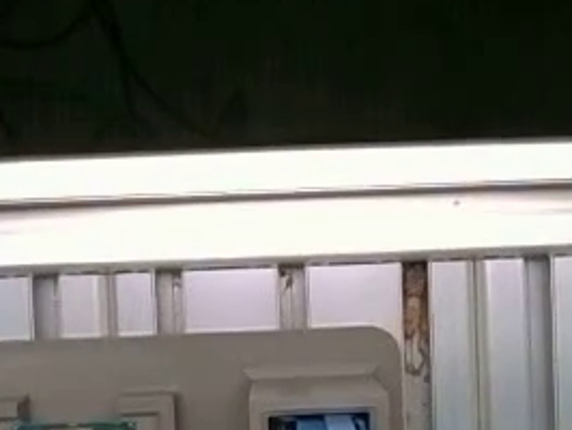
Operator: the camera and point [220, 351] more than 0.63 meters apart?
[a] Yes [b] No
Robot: [b]
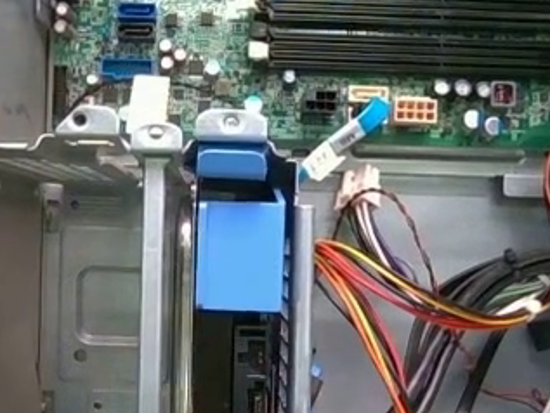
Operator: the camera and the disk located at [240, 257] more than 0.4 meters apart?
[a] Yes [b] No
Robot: [b]
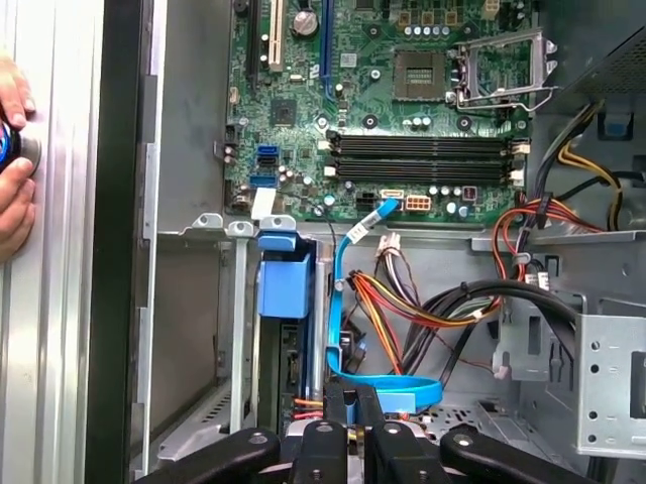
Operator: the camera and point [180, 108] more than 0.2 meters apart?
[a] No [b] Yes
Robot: [b]
